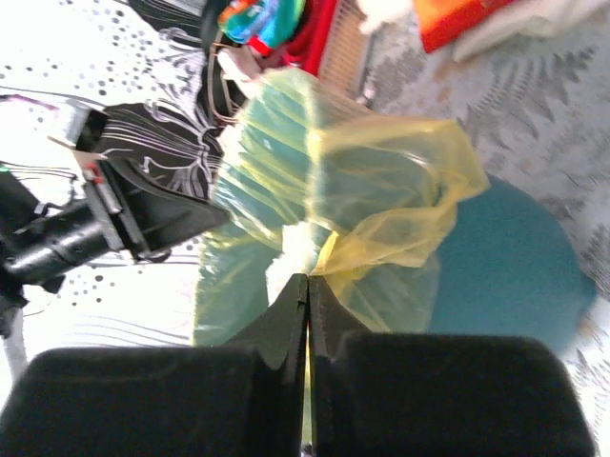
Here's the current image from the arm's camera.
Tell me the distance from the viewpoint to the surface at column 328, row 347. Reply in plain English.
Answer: Roughly 3.0 inches from the viewpoint.
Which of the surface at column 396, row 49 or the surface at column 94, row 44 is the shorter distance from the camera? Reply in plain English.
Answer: The surface at column 396, row 49 is nearer the lens.
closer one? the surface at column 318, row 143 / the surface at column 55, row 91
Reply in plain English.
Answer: Closer: the surface at column 318, row 143
